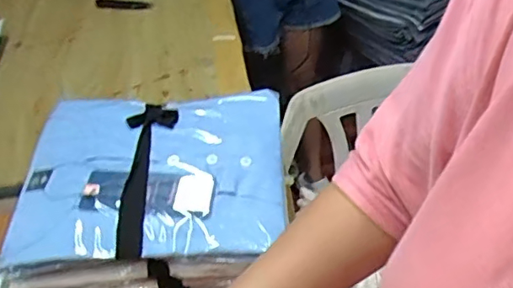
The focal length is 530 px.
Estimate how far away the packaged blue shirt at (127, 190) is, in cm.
51.6
